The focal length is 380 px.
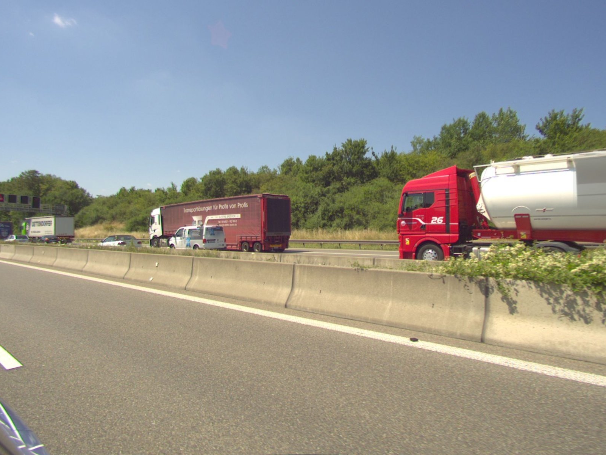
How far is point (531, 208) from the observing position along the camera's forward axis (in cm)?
1201

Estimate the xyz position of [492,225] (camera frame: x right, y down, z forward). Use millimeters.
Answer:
(6825, -66, 13593)

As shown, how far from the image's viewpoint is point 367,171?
1901 inches

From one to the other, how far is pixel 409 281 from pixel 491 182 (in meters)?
9.98

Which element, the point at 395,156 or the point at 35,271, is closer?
the point at 35,271

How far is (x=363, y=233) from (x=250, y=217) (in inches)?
470

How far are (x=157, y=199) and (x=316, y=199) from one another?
153ft

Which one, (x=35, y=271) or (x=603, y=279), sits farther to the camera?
(x=35, y=271)

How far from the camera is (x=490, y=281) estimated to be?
494 centimetres

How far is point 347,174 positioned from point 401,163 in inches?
272

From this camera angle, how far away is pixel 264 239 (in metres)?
26.0

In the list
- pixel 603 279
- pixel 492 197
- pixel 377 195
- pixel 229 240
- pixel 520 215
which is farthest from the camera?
pixel 377 195

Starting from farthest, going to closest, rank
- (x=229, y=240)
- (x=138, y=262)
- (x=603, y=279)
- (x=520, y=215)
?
1. (x=229, y=240)
2. (x=520, y=215)
3. (x=138, y=262)
4. (x=603, y=279)

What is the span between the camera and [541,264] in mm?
4789

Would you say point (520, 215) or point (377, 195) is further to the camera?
point (377, 195)

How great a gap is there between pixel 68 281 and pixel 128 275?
1.93m

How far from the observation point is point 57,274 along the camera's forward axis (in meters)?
13.8

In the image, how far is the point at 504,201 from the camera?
496 inches

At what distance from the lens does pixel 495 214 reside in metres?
14.9

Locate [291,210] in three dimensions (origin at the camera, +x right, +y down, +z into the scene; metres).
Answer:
(-0.81, -1.20, 26.94)

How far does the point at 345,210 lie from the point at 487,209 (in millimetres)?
26241

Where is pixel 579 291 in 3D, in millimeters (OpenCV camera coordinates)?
(3174, 714, 4324)

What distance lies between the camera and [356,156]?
4952 cm
